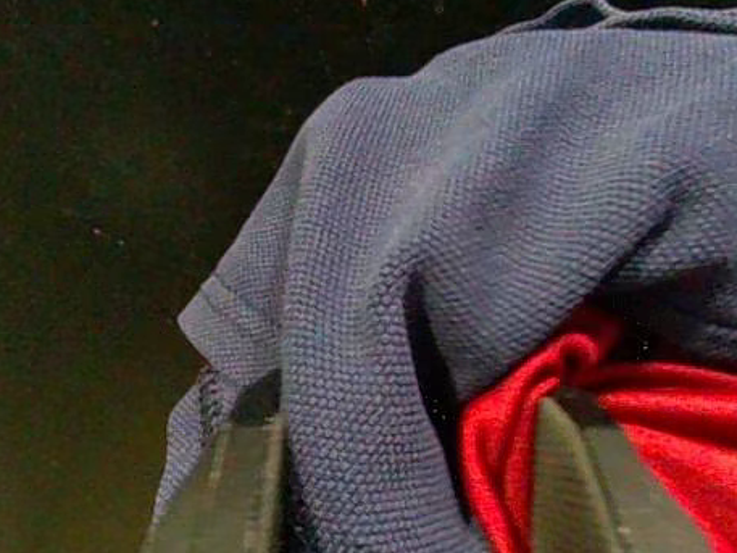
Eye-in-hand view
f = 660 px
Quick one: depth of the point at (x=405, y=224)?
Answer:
Its depth is about 9.4 cm.
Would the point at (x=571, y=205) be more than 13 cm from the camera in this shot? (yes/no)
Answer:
No.
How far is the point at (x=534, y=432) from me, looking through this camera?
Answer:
9.4 cm.
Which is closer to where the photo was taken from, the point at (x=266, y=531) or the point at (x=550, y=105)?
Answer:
Looks like the point at (x=266, y=531).
